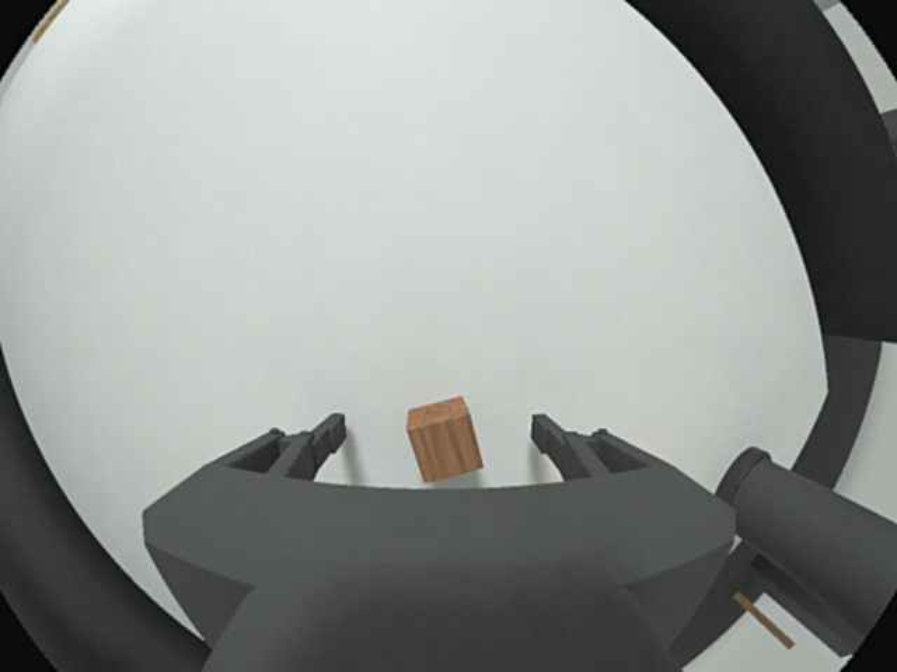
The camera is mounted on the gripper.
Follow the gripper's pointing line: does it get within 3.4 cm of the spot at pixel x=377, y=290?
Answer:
No
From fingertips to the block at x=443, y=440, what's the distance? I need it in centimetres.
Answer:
2.0 cm
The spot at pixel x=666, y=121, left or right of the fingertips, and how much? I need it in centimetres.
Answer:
Right 17.1 cm
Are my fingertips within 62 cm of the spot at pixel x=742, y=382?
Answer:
Yes
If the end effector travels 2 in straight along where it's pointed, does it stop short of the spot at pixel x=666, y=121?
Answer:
No
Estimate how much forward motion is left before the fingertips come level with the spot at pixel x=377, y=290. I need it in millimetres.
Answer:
8 mm
